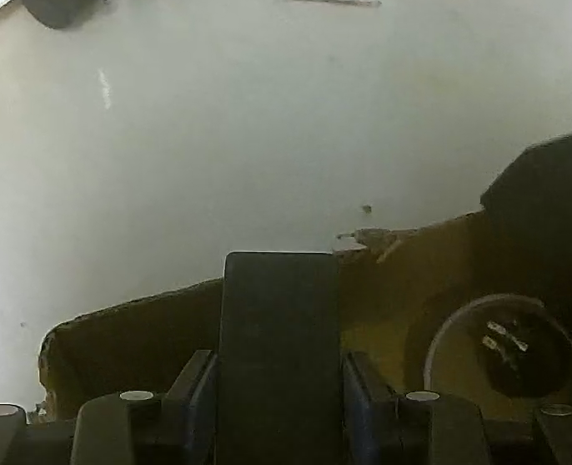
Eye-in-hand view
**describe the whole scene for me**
Dim view looking down at a pale, mostly empty surface, with an open brown cardboard-like box along the bottom. Dark gripper parts and a black rectangular piece sit in front of the box, and a round-rimmed item shows at the lower right. A few bits of debris lie near the box's torn edge.

**Compare the cream table at pixel (288, 103) with the brown cardboard box at pixel (137, 346): which one is closer to the camera?**
the brown cardboard box

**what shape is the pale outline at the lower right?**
It's a curved, roughly circular rim.

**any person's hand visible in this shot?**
no, none visible

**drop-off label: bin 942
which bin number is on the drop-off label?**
bin 942

**Work out how far the surface at (209, 205) is from the camera's viewpoint.**
~31.9 centimetres

